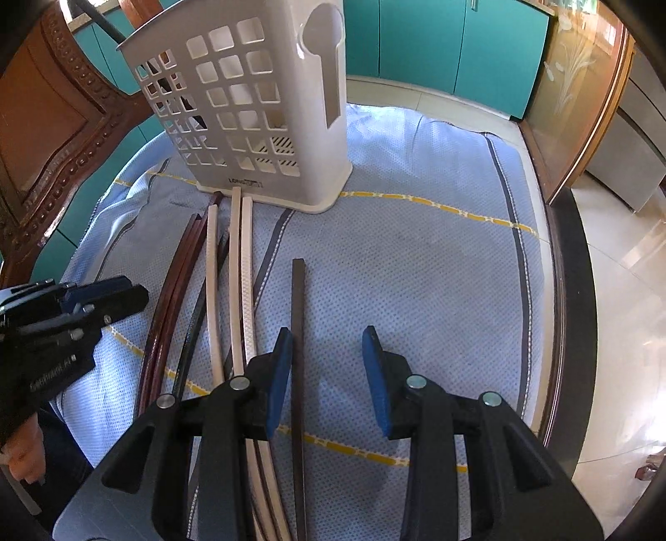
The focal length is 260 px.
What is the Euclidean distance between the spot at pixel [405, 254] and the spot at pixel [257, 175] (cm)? 10.9
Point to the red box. not in view
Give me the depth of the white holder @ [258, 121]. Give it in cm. 11.7
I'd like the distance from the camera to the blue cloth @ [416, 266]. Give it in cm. 14.4
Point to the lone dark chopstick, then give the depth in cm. [298, 315], 13.7 cm
